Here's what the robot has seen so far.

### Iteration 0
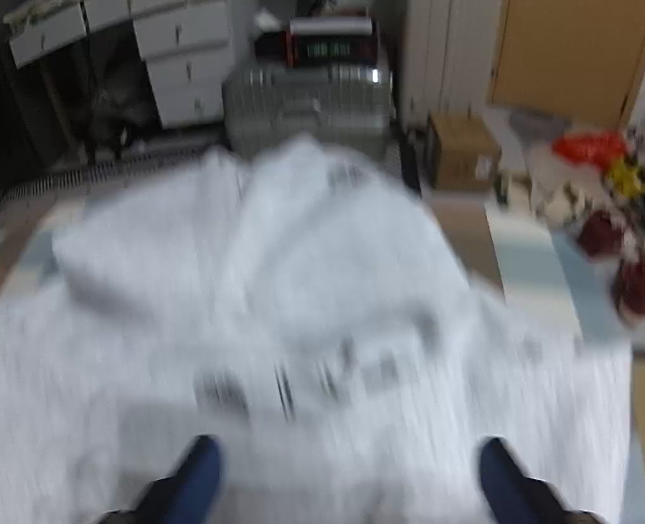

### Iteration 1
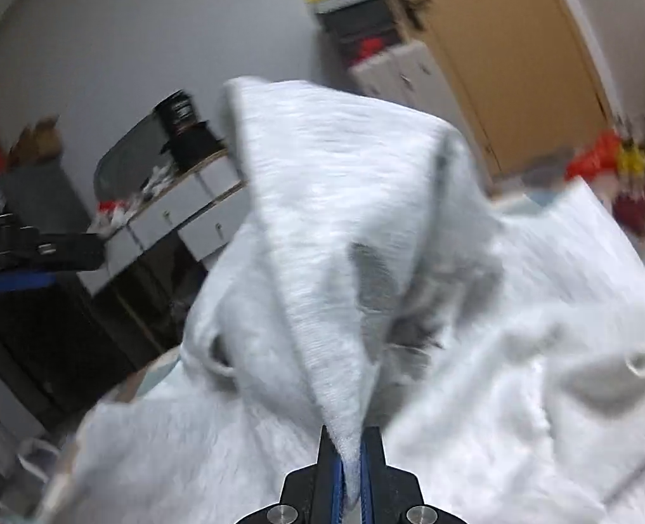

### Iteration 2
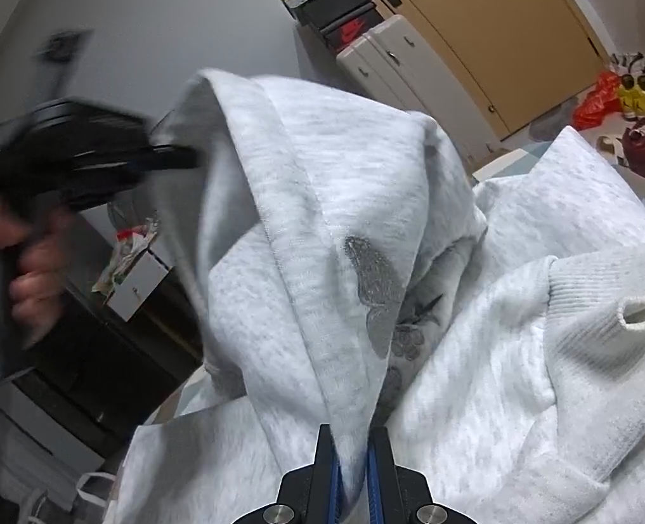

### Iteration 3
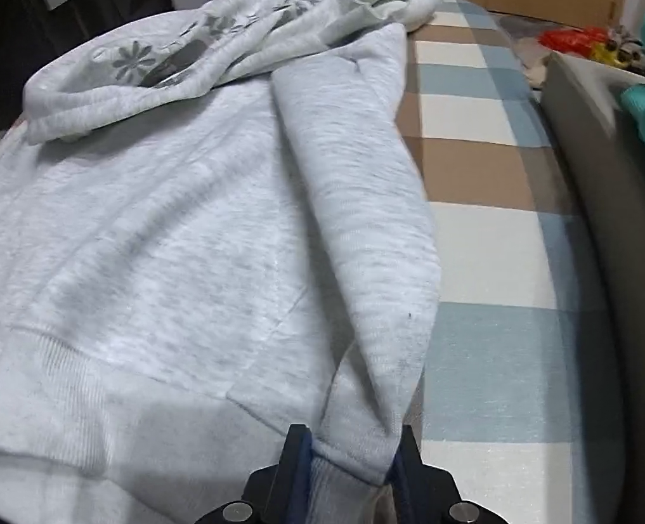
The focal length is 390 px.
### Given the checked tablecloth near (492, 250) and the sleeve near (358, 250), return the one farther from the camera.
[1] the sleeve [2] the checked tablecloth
[2] the checked tablecloth

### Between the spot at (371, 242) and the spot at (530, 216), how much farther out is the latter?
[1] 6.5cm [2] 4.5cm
[2] 4.5cm

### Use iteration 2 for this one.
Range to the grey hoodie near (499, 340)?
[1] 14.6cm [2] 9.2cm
[1] 14.6cm

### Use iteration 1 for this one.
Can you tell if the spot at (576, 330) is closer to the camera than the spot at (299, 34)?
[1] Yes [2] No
[1] Yes

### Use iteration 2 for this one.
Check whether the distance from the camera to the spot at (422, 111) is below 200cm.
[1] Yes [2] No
[1] Yes

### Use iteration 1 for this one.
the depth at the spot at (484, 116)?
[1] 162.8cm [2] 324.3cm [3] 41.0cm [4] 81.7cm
[1] 162.8cm

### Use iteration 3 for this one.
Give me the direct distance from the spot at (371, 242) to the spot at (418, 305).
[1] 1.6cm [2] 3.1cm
[2] 3.1cm

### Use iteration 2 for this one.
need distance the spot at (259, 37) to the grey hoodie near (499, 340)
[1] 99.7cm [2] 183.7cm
[2] 183.7cm

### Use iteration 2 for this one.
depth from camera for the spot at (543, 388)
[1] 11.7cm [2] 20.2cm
[1] 11.7cm

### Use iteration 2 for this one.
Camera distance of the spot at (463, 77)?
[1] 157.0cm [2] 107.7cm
[1] 157.0cm

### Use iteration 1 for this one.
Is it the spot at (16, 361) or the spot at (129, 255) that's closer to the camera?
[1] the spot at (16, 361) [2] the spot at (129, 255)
[2] the spot at (129, 255)

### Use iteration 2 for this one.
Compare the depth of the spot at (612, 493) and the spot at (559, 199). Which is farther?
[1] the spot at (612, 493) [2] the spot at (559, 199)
[2] the spot at (559, 199)

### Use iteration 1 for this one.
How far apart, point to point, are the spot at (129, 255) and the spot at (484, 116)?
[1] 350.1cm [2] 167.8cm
[2] 167.8cm

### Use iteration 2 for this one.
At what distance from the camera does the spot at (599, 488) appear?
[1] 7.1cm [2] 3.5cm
[1] 7.1cm

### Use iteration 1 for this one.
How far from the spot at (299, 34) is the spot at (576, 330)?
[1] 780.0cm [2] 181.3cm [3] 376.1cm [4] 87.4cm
[2] 181.3cm

